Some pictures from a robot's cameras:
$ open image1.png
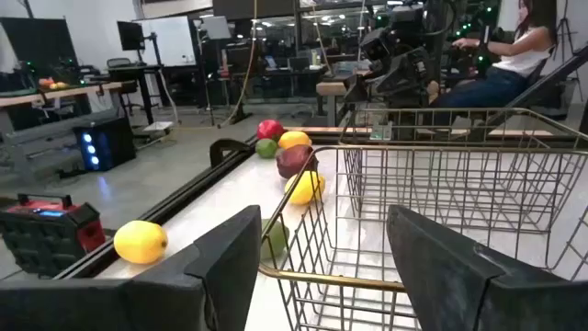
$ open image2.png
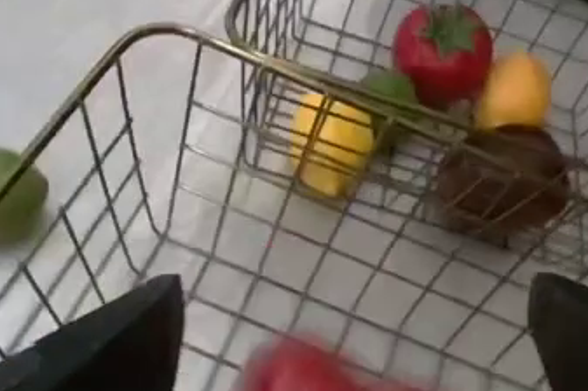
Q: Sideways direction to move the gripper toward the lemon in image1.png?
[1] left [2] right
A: [1]
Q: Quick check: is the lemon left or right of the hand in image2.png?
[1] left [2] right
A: [2]
